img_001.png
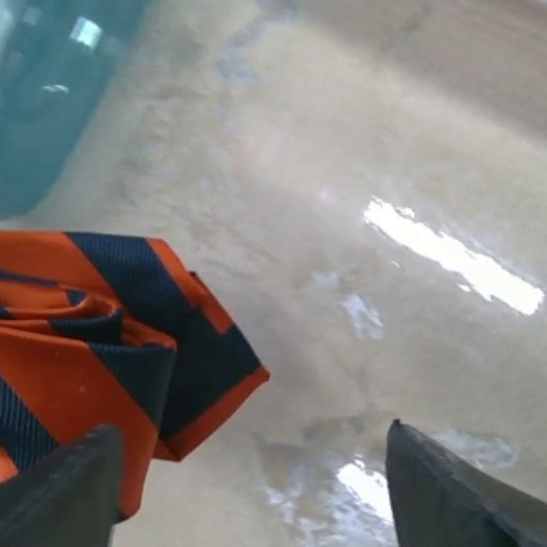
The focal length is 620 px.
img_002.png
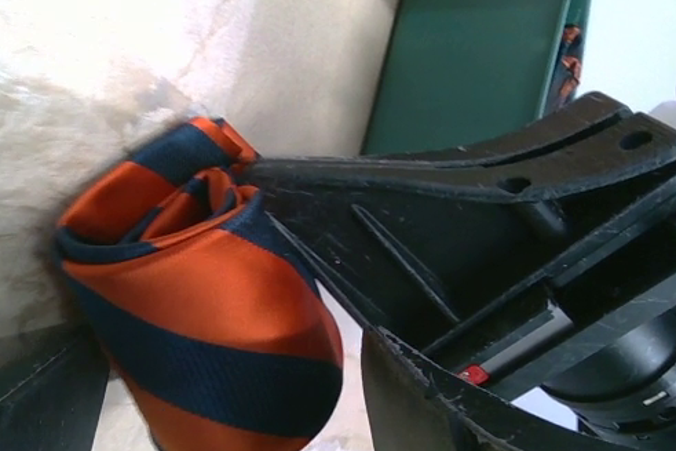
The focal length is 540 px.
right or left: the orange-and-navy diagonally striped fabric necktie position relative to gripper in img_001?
Left.
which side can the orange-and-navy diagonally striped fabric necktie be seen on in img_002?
Left.
